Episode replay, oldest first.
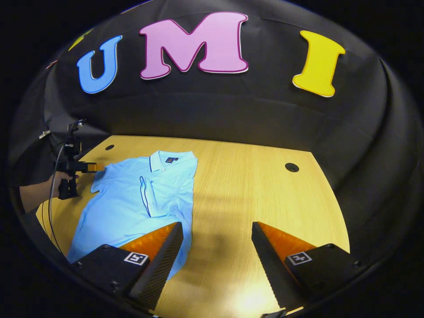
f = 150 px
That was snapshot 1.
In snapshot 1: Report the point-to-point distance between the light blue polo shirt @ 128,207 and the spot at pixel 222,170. Roughly 315 mm.
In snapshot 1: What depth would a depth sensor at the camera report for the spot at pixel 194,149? Depth: 575 mm.
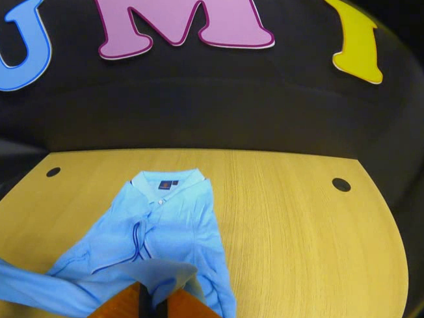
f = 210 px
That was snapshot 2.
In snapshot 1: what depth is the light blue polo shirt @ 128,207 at Maybe 317 mm.
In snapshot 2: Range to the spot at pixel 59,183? The camera is 481 mm from the spot at pixel 59,183.
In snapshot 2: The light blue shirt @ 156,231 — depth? About 343 mm.
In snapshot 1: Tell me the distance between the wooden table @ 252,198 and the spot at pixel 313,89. They're about 448 mm apart.
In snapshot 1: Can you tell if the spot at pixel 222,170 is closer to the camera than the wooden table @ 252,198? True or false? False.
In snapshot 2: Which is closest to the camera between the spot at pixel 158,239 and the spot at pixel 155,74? The spot at pixel 158,239, by the look of it.
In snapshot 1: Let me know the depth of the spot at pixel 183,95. Estimated at 454 mm.
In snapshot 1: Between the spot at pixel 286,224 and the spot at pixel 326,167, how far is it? About 488 mm, straight-line.
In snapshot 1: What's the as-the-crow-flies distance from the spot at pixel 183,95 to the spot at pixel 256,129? roughly 309 mm
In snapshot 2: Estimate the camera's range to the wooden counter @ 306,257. I'd say 299 mm.
